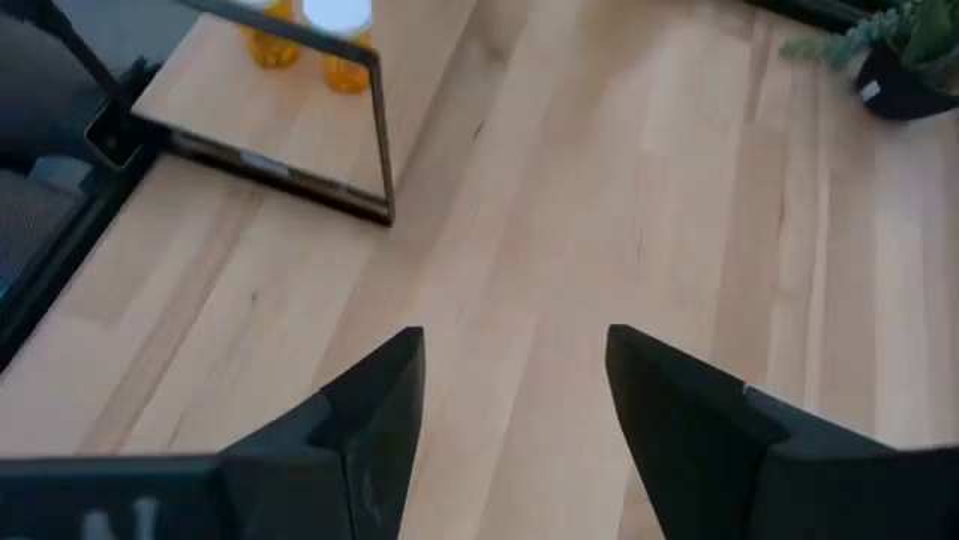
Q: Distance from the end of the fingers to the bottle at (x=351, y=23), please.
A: 294 millimeters
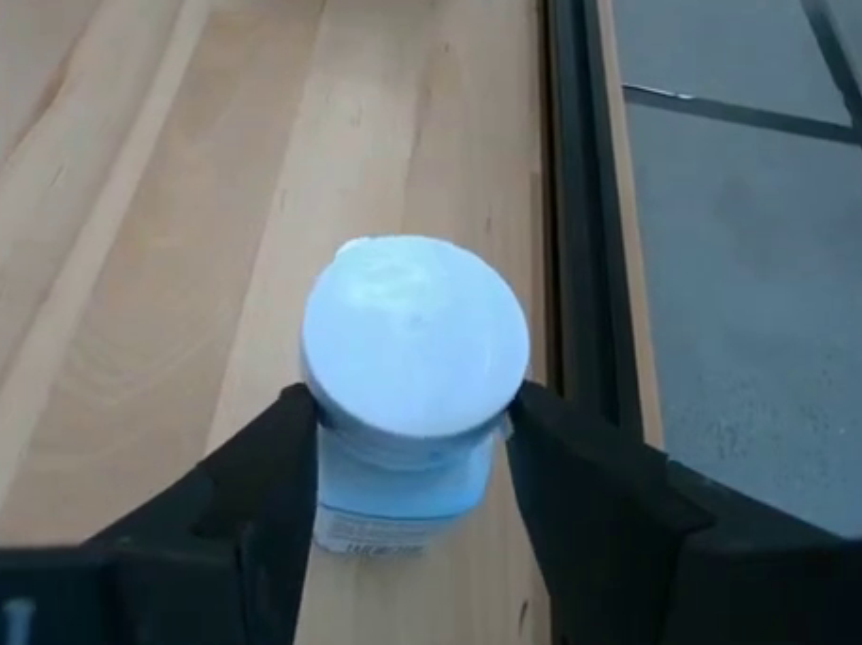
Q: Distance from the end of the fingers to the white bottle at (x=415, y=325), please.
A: 18 millimeters
